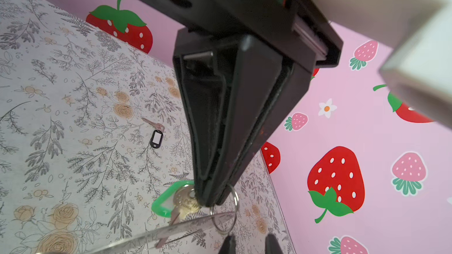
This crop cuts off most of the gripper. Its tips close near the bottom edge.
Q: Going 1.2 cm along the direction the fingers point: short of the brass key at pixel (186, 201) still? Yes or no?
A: Yes.
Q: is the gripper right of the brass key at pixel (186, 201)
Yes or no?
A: Yes.
